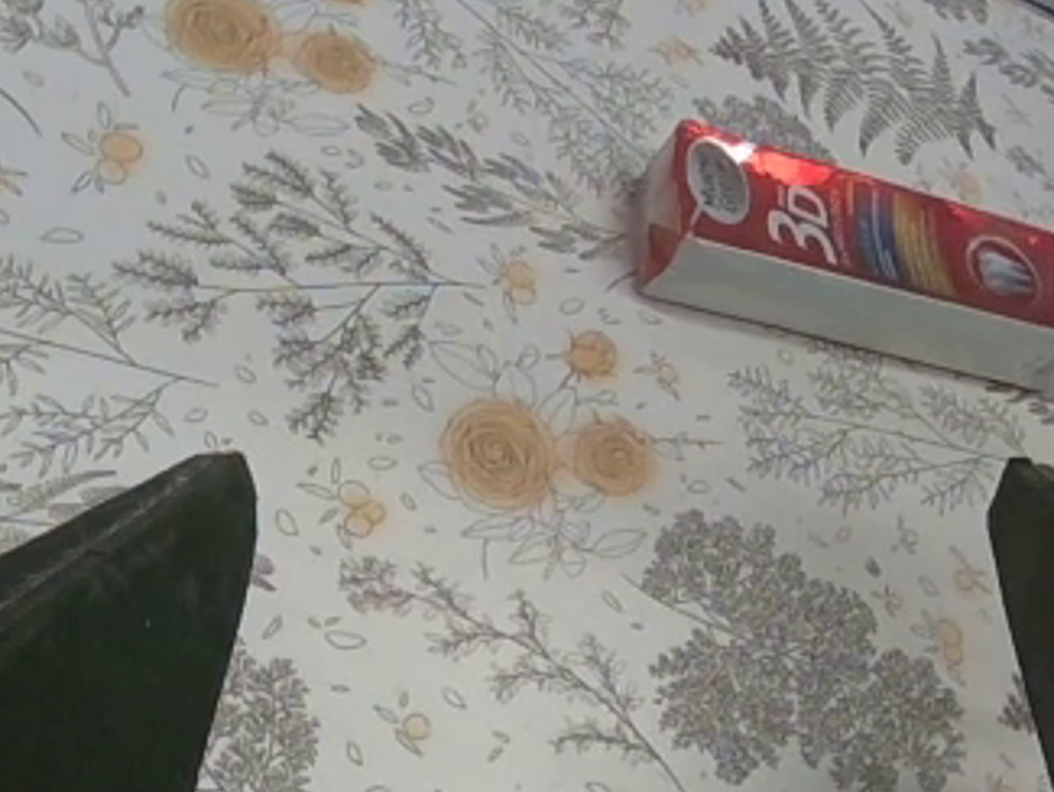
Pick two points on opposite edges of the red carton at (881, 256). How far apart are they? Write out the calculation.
Real size ≈ 6.6 cm
Endpoints: (859, 347), (898, 186)
Size in pixels = √((898 - 859)² + (347 - 186)²) = 166 px
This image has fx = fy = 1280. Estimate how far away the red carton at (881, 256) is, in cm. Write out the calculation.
Distance = focal length × real size / size in pixels = 1280 × 6.6 / 166 = 50.9 cm
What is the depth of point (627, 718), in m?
0.392
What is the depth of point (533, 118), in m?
0.495
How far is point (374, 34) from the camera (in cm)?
48.0
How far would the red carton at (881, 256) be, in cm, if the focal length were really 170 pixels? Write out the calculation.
Distance = focal length × real size / size in pixels = 170 × 6.6 / 166 = 6.8 cm
